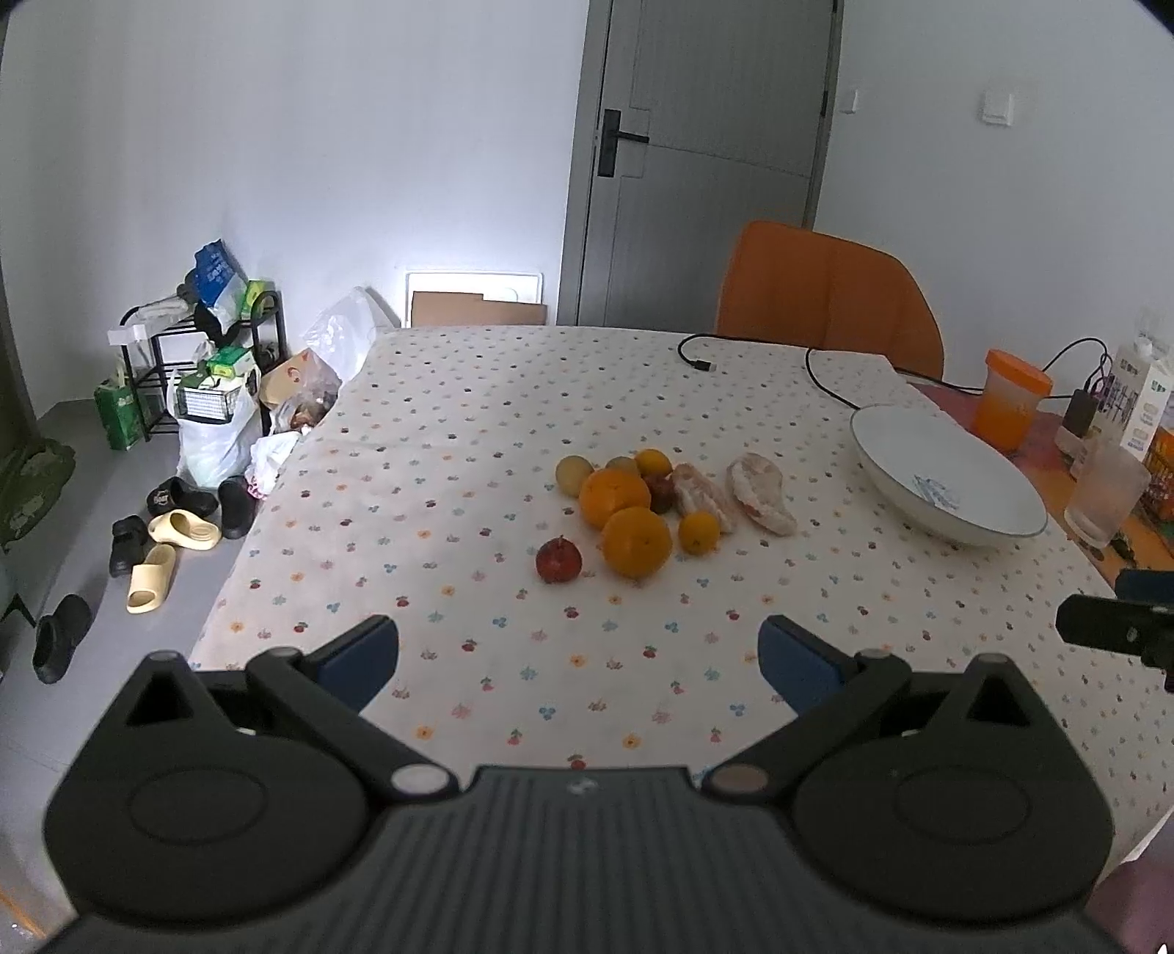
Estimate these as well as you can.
Report the point-to-point distance between the small red fruit @ (x=560, y=561) and the orange @ (x=637, y=541). I need it in centimeters. Leave out the unit.
4.3
For this photo, is the white bowl or the small red fruit @ (x=560, y=561) closer to the camera?
small red fruit
the orange @ (x=637, y=541), width
I need it in centimeters. Leave out the unit.
3.8
Determine the physical width of the small red fruit @ (x=560, y=561). I need it in centimeters. Leave out the unit.
2.5
